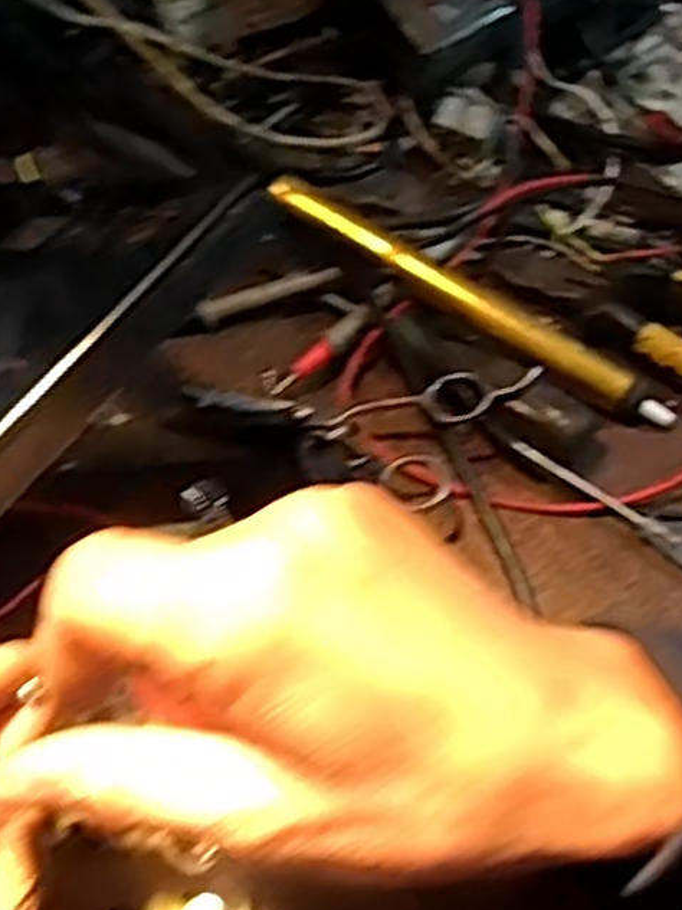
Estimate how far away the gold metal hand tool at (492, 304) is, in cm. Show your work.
Edge pixels: (270, 184), (676, 422)
True size across the view ~ 20.1 cm
Size in the image = sqrt((676 - 270)**2 + (422 - 184)**2) = 471 px
Focal length ~ 1010 px
Depth = focal length * true size / size in the image = 1010 * 20.1 / 471 = 43.1 cm
